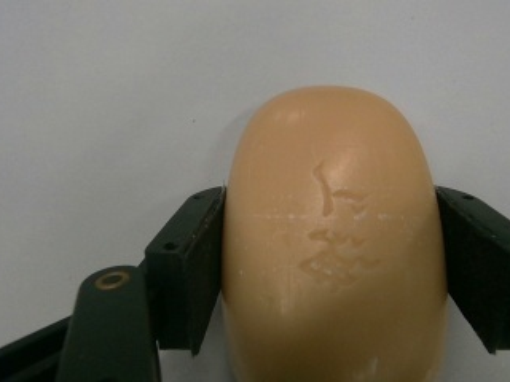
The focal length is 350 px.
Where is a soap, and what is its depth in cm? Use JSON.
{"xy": [335, 279], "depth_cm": 7.1}
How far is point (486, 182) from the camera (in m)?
0.112
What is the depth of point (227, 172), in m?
0.113
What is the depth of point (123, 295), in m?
0.061
